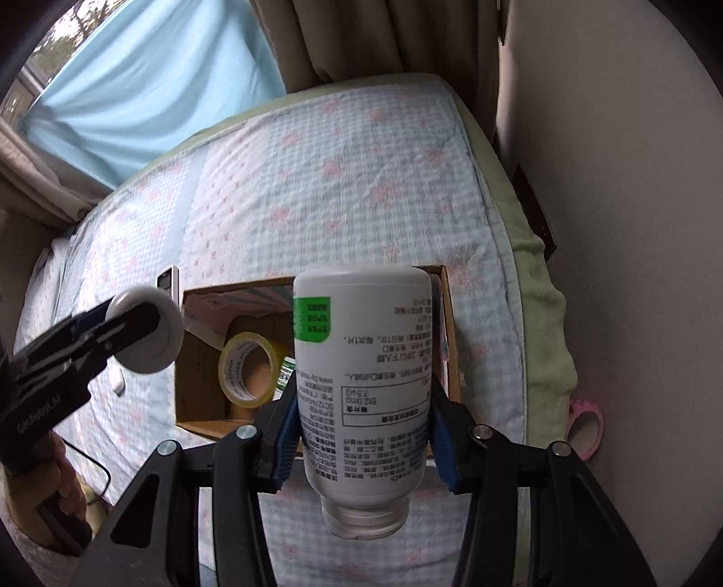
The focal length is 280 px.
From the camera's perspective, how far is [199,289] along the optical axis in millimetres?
296

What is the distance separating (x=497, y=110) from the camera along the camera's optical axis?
1.787 ft

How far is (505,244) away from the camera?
0.33m

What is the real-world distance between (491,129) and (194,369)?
0.88 metres

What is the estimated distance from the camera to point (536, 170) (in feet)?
1.58

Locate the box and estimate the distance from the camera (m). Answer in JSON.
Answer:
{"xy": [199, 427], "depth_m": 0.257}

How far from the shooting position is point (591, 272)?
36.3 cm

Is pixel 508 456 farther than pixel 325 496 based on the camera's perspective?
No

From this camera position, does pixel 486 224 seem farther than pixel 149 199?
No

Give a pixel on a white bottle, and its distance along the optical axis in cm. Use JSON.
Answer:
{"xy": [364, 398], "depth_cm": 7.6}

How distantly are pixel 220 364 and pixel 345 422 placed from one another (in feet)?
1.03

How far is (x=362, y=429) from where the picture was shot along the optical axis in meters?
0.08

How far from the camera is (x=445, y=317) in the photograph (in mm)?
229

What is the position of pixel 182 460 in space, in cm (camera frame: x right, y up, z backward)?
(-5.4, -4.6, -6.1)

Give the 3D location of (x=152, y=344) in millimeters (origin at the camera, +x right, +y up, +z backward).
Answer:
(-124, -22, -129)

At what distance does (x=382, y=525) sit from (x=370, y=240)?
1.111ft

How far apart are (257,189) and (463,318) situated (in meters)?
0.41

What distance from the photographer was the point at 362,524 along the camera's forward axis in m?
0.08

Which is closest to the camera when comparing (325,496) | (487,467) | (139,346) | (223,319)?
(487,467)
